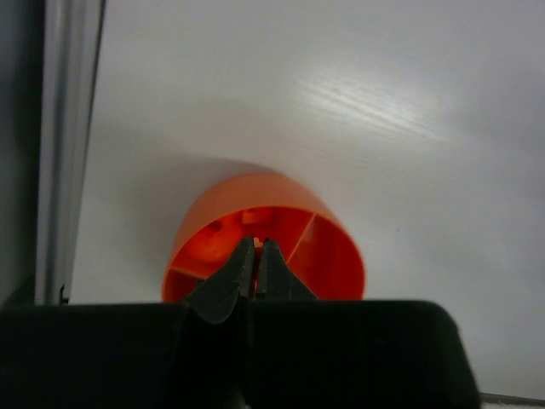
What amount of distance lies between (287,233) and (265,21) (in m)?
0.163

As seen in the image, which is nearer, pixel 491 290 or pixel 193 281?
pixel 193 281

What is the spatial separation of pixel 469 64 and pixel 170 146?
0.270 meters

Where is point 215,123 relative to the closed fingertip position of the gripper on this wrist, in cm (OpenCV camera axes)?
(-4.3, -8.7, 12.9)

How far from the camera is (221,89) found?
0.269m

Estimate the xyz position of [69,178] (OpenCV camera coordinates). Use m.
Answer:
(-0.198, -0.025, 0.317)

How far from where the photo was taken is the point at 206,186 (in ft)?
0.977

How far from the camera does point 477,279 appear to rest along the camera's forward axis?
388 mm

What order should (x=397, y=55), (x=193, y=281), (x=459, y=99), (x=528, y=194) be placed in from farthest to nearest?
(x=528, y=194), (x=459, y=99), (x=397, y=55), (x=193, y=281)

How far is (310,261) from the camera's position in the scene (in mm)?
315

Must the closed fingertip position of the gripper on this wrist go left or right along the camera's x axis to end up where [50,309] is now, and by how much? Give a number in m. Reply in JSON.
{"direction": "left", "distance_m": 0.016}

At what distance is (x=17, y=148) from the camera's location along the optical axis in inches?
11.81

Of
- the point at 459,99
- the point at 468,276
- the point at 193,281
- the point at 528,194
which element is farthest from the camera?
the point at 468,276

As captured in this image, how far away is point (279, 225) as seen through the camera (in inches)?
10.21

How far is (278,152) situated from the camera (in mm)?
296

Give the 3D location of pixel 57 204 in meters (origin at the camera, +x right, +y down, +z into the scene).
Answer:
(-0.220, 0.000, 0.333)

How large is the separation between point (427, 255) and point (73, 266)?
0.360 metres

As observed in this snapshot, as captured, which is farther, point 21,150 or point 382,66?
point 21,150

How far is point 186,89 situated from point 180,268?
14.2cm

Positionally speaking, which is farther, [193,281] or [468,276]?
[468,276]

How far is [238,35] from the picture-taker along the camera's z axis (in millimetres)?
256

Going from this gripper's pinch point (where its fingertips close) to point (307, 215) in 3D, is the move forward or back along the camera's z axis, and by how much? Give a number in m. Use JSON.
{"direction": "forward", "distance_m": 0.076}

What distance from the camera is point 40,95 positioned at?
29.0 cm

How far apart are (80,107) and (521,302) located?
528 millimetres

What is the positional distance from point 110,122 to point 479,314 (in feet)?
1.507

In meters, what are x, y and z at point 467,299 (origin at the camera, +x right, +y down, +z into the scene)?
(0.231, 0.114, 0.398)

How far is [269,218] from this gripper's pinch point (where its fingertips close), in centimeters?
12.2
